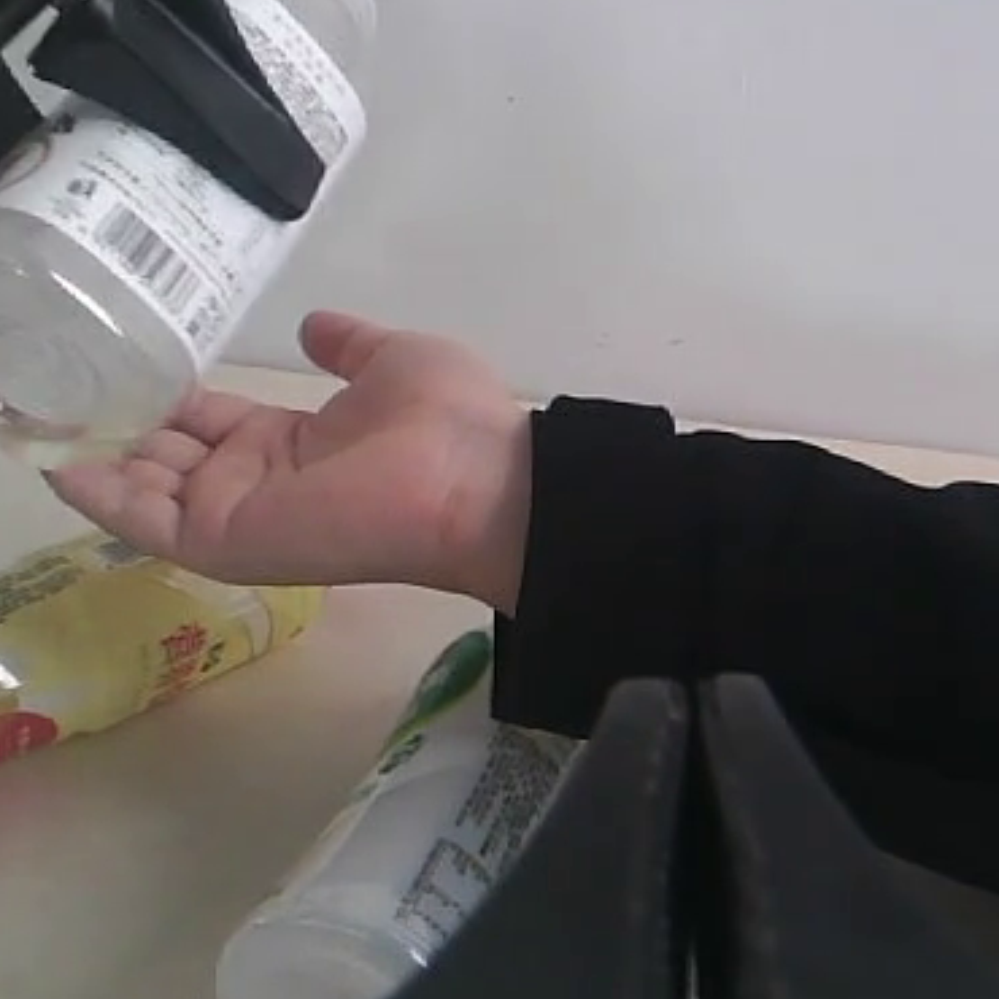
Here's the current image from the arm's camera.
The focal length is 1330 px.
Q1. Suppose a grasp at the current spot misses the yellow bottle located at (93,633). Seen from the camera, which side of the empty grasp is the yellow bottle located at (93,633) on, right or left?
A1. left

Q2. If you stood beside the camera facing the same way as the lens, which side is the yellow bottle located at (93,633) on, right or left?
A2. left

